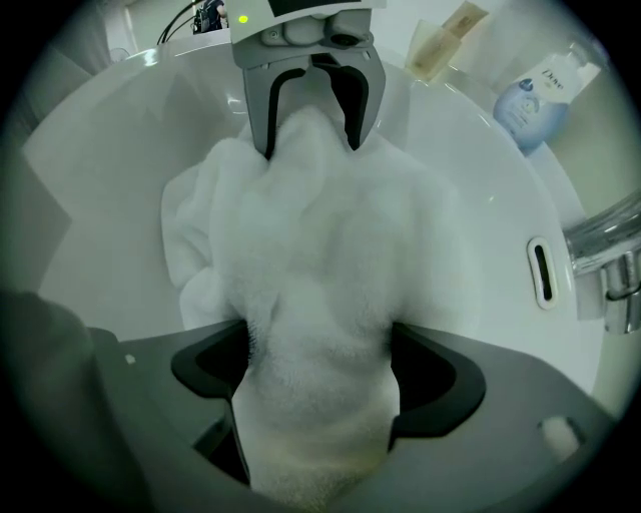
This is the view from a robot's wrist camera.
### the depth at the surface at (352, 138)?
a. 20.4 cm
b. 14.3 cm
b.

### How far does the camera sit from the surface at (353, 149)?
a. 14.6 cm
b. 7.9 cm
a.

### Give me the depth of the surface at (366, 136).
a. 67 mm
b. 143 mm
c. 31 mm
b.

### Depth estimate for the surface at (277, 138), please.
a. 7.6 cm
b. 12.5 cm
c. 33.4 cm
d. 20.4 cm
b.

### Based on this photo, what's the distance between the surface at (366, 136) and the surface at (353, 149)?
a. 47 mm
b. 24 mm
b.

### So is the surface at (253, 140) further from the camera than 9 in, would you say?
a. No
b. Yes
a.

